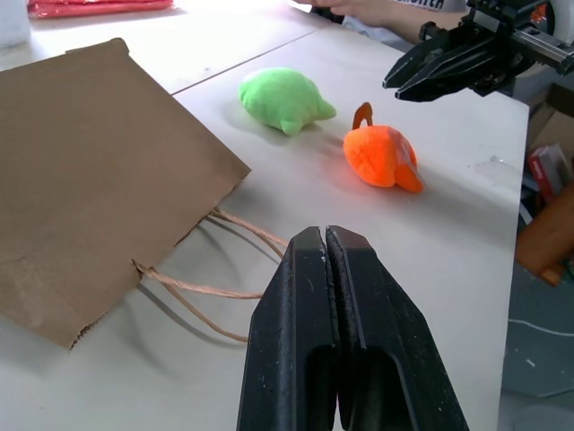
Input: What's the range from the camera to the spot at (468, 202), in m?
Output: 0.374
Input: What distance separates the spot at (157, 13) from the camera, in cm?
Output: 53.2
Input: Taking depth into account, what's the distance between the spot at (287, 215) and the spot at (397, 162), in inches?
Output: 4.9
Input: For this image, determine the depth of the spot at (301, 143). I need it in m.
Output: 0.382
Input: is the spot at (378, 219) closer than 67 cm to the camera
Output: yes
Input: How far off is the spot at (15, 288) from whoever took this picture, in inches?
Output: 7.0
